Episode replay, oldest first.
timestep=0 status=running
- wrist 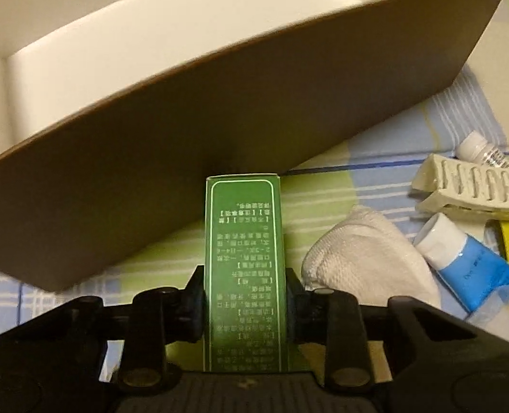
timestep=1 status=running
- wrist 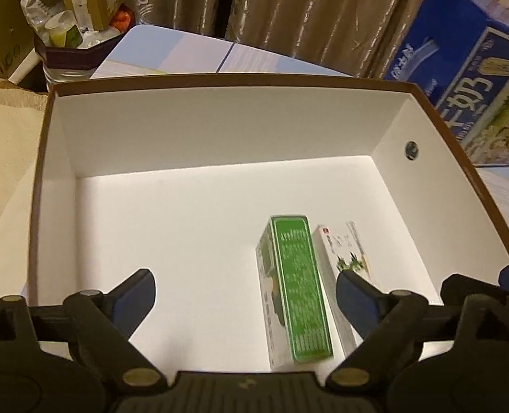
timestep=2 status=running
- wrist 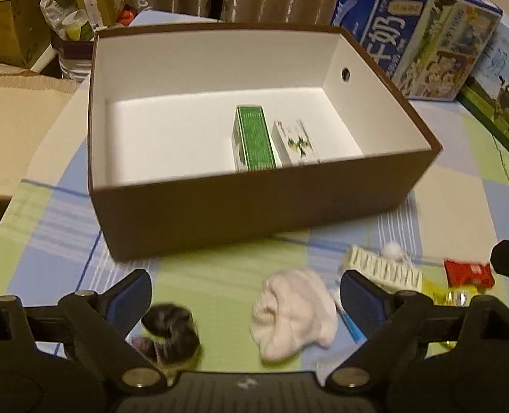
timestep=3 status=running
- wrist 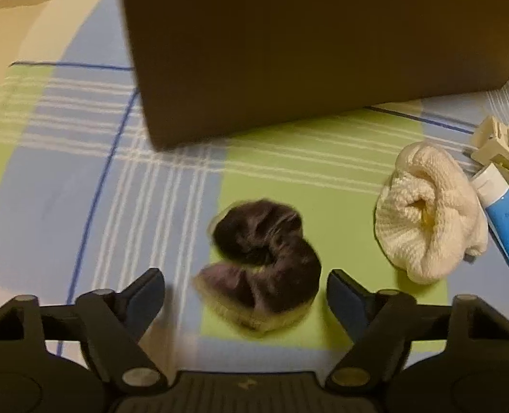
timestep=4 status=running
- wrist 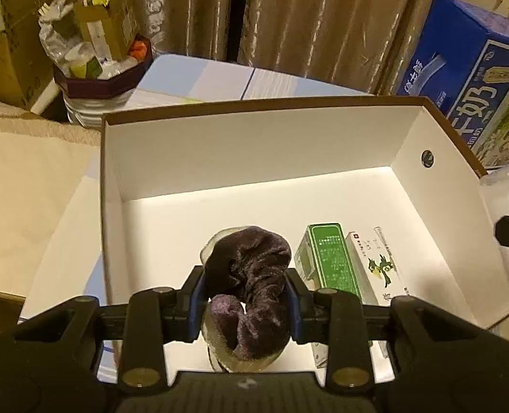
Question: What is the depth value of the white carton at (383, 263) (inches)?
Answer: 12.9

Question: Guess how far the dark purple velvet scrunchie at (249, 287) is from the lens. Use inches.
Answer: 5.2

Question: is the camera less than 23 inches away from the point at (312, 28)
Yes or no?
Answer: No.

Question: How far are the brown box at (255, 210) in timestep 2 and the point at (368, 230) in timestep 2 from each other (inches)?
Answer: 6.3

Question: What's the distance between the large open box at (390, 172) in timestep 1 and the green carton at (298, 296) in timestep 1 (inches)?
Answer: 8.5

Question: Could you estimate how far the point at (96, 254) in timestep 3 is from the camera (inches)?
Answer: 7.2

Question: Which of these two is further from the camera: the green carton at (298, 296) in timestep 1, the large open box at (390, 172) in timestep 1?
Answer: large open box

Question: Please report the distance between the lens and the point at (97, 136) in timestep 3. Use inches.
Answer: 8.4

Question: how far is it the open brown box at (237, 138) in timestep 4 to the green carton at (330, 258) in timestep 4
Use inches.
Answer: 5.5

